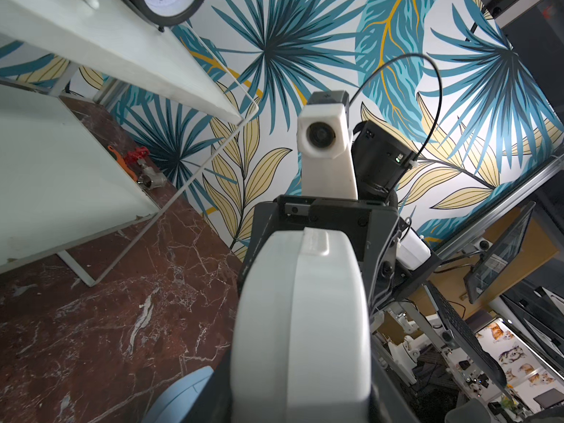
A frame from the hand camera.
**Question:** Compute the distance along the gripper's forward axis from the finger tips to the clock at 165,7. Answer in a sentence.
**Answer:** The clock at 165,7 lies ahead of the gripper tips, along the gripper axis, by 8.7 in.

**Question:** The clock at 165,7 is the target. How far do I shift sideways and vertically to align? Answer in a sentence.
**Answer:** The in-plane displacement between the gripper axis and the clock at 165,7 amounts to 4.9 in left and 5.6 in up.

